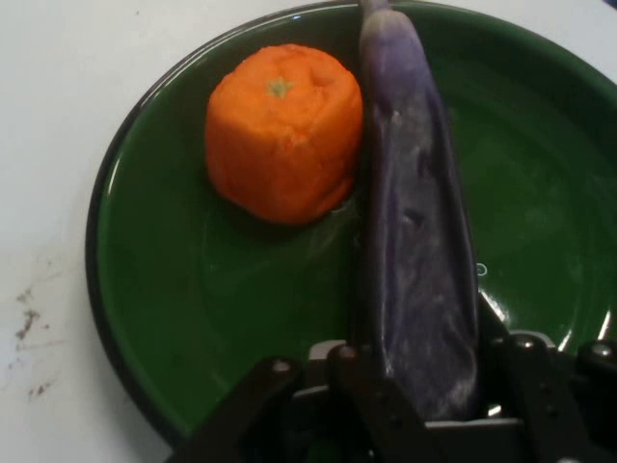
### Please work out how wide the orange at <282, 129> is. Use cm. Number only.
6.1

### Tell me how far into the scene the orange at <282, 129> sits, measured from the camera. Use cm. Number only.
21.0

